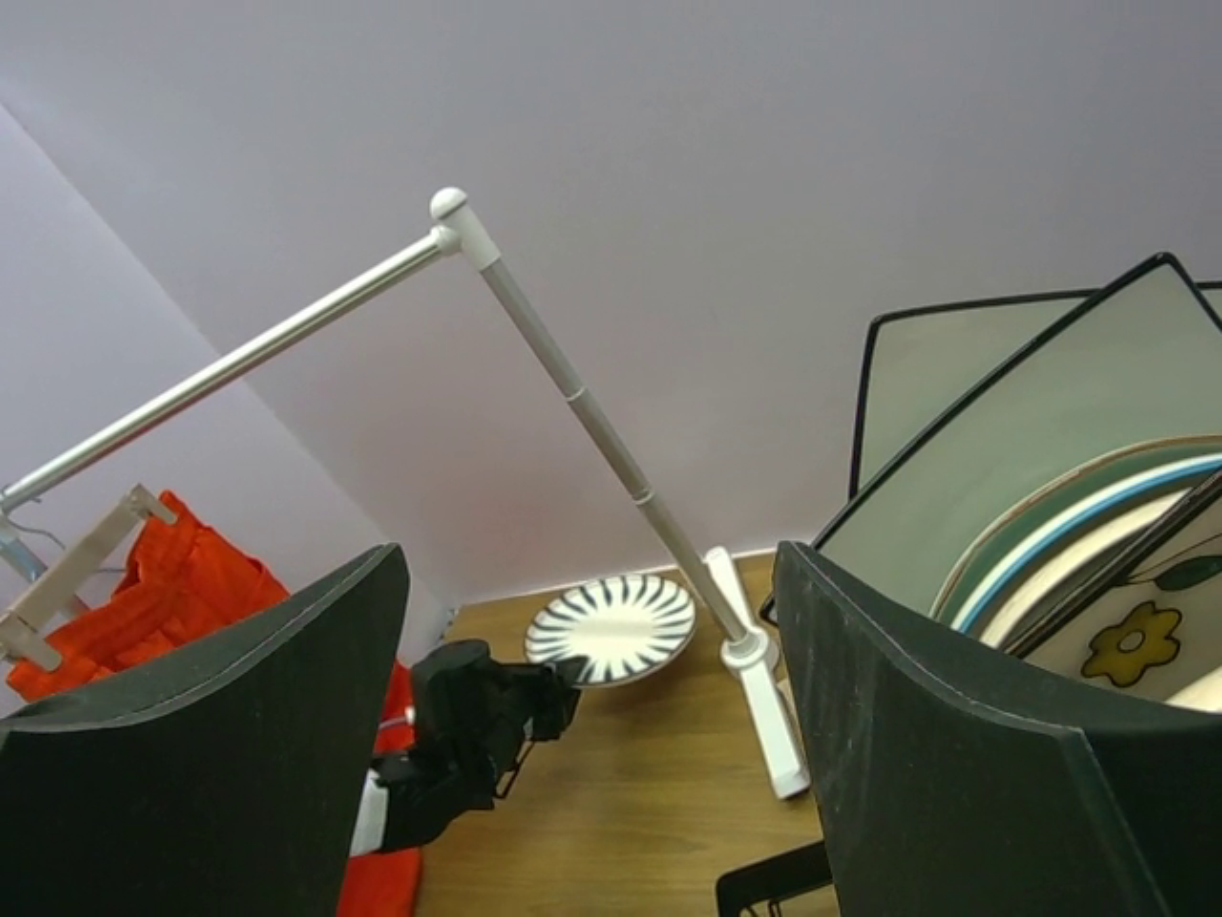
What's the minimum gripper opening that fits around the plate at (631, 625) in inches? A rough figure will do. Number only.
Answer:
8
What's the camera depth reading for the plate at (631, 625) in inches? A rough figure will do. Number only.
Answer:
34
